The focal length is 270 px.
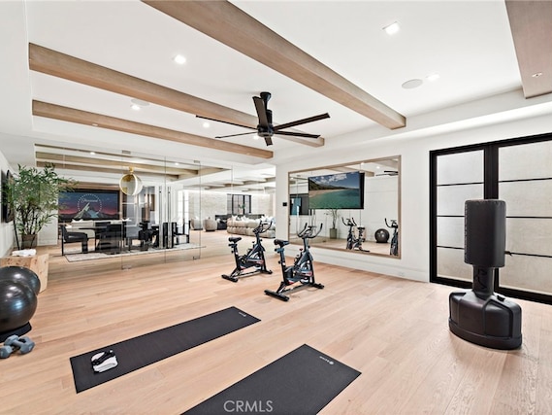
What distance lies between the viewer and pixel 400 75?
316 centimetres

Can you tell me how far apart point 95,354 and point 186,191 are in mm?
5140

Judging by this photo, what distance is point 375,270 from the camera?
18.0 feet

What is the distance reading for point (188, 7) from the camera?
184 cm

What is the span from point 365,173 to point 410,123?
167 centimetres

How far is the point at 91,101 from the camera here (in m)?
3.90

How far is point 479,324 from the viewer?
2.65 metres

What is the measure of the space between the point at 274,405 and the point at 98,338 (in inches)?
78.9

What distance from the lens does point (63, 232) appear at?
6010mm

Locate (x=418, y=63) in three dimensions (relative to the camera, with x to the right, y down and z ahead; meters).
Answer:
(1.53, -1.54, 2.90)

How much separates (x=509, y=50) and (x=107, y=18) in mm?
3674

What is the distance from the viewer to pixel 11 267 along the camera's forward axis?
10.8ft

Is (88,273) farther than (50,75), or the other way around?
(88,273)

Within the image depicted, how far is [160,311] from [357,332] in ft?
7.92

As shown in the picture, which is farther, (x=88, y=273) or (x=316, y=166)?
(x=316, y=166)

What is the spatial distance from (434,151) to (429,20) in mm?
3052

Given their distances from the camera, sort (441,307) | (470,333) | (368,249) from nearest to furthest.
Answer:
(470,333), (441,307), (368,249)

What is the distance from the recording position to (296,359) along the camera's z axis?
2.37 m

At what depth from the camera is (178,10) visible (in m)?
1.84

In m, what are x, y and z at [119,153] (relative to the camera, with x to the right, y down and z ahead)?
(-3.41, -1.18, 5.95)

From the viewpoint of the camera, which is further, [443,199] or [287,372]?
[443,199]

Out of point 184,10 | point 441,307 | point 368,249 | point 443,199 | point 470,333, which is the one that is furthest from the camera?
point 368,249

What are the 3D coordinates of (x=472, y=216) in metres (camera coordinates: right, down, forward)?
(2.10, 0.09, 2.88)
